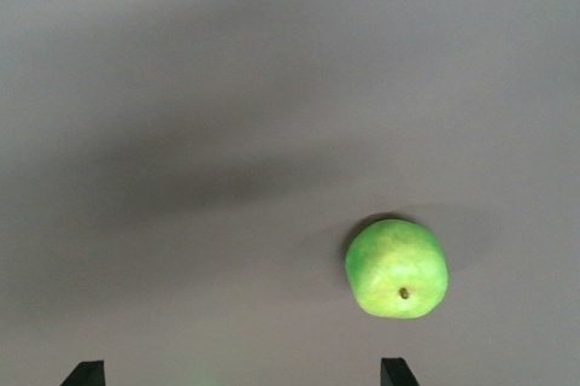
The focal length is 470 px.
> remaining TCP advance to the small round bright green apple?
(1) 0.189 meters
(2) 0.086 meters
(1) 0.189 meters
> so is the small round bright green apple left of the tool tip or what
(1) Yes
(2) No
(2) No
